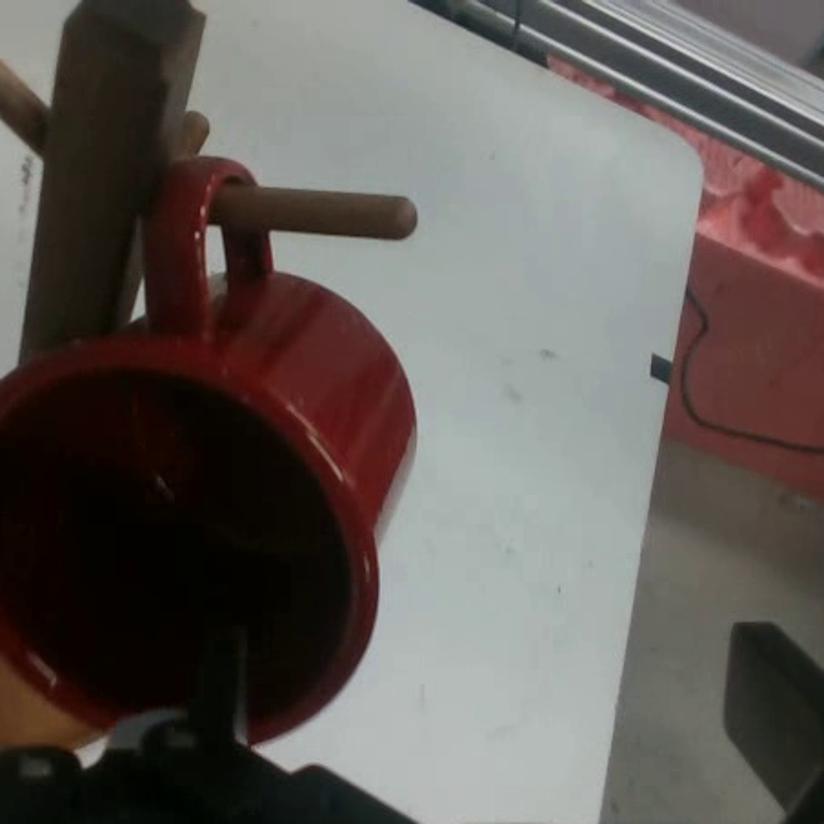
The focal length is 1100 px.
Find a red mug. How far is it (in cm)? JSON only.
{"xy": [184, 477], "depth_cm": 31.4}
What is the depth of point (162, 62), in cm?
21.2
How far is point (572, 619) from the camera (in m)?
0.553
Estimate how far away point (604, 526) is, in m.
0.588
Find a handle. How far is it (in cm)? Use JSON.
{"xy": [193, 182], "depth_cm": 23.9}
